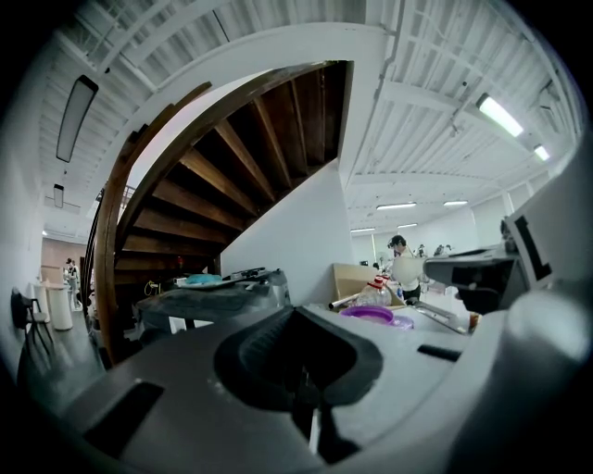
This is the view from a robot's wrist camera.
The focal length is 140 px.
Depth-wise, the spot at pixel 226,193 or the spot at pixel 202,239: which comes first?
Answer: The spot at pixel 226,193.
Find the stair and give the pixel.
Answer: 232,167
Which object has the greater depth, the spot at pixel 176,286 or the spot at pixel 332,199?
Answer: The spot at pixel 332,199.
